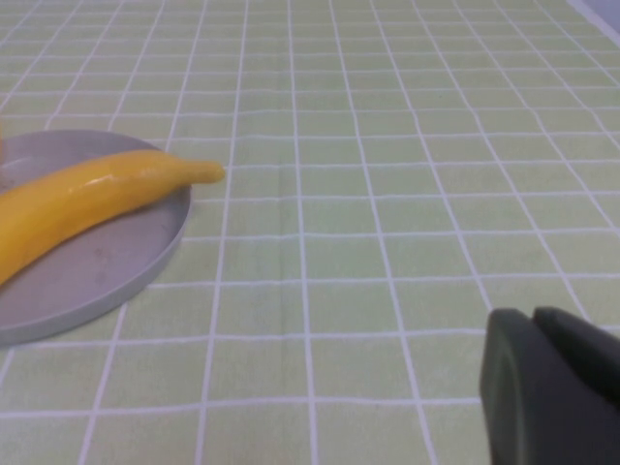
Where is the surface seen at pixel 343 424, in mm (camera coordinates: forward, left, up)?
(273, -16, -83)

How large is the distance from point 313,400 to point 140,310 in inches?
4.34

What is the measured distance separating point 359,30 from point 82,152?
0.351 meters

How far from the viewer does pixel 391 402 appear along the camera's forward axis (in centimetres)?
28.2

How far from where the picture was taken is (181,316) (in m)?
0.321

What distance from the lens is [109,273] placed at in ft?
1.119

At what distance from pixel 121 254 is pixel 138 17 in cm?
42.4

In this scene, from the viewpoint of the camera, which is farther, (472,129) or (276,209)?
(472,129)

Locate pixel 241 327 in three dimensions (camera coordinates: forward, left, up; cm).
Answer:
(31.5, 3.6, -4.4)

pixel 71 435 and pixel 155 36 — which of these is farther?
pixel 155 36

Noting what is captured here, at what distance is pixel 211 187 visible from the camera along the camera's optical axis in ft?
1.367

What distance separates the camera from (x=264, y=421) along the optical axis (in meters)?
0.272

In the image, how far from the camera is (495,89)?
543 millimetres

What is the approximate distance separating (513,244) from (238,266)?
0.569 ft

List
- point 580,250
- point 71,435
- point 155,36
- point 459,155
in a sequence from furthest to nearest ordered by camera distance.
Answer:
point 155,36 → point 459,155 → point 580,250 → point 71,435

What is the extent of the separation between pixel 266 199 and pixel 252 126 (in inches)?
4.16

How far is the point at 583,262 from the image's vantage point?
1.189 ft

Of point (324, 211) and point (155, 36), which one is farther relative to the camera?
point (155, 36)

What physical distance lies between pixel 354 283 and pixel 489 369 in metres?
0.224

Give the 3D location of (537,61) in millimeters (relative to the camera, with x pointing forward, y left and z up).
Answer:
(591, -228, 183)

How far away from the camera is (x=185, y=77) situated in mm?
559

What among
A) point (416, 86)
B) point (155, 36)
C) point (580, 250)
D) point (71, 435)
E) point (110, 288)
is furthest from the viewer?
point (155, 36)

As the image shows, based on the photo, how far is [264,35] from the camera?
0.640 metres
